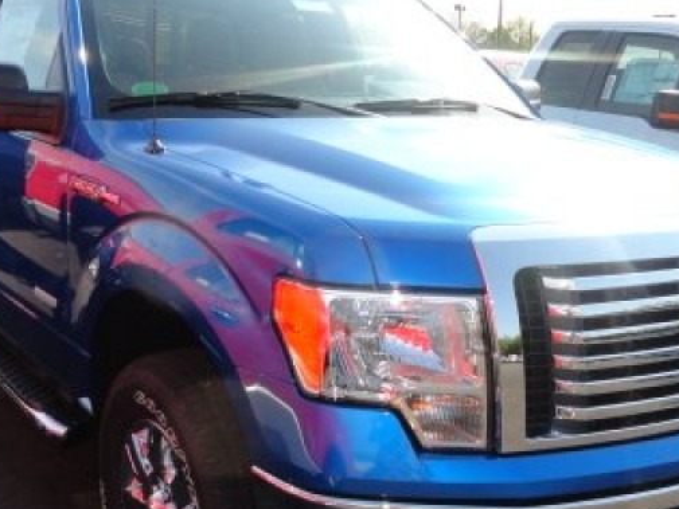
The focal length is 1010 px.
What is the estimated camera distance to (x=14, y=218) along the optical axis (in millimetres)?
3544

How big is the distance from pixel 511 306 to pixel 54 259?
5.58 ft

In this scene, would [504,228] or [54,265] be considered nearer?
[504,228]

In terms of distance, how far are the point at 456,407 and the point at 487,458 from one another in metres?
0.13

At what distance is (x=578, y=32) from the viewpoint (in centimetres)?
693

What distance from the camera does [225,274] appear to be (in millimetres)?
2303

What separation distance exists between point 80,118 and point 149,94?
23cm

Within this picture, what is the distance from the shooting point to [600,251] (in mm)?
2183

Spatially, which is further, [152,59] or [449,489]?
[152,59]

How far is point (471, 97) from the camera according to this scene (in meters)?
3.68

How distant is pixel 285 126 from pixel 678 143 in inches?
145

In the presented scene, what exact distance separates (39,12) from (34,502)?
1806mm

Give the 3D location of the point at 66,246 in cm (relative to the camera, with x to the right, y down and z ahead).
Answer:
(-84, -2, 311)

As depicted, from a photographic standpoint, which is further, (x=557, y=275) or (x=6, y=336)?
(x=6, y=336)

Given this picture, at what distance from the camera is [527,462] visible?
210 cm

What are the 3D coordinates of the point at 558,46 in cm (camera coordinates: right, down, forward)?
(150, -142, 705)

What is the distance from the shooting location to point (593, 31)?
6805 millimetres

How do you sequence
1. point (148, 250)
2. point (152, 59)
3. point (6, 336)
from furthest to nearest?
point (6, 336) > point (152, 59) > point (148, 250)

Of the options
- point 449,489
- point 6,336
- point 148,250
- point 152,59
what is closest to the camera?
point 449,489

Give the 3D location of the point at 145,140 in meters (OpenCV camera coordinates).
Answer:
(-0.56, -0.33, 2.92)

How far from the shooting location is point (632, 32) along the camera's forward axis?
6483mm

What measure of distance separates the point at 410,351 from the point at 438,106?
1592mm

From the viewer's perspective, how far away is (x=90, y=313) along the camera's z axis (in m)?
2.92
